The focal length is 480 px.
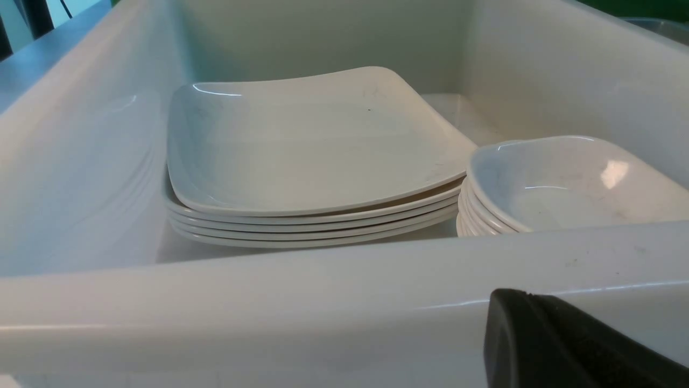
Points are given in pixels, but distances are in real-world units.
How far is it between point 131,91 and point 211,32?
21.5cm

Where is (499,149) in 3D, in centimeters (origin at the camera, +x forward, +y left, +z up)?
(32.2, -10.1, 3.4)

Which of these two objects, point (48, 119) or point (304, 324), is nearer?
point (304, 324)

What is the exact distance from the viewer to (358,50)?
0.554 metres

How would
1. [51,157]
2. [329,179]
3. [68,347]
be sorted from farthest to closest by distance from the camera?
1. [329,179]
2. [51,157]
3. [68,347]

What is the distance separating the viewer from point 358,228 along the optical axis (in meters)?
0.339

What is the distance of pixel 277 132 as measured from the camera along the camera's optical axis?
42.6cm

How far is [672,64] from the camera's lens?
29.8 cm

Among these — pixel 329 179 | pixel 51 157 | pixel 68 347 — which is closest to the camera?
pixel 68 347

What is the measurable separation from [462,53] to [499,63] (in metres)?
0.076

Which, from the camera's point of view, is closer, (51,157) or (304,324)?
(304,324)

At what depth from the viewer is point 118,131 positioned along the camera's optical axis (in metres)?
0.312

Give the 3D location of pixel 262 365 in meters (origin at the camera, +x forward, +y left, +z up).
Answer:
(0.106, 0.018, -0.036)

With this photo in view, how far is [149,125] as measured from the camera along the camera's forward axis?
373 mm

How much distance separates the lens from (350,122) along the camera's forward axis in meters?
0.438

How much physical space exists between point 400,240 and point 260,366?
0.835ft

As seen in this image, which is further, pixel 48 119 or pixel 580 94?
pixel 580 94

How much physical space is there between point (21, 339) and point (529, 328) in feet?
0.340

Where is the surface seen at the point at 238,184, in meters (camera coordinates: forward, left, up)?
(0.352, 0.078, 0.012)

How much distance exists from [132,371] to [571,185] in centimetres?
28.4

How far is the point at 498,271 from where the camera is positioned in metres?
0.116

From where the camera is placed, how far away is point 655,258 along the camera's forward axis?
0.117 metres

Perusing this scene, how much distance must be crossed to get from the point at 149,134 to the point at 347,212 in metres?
0.165
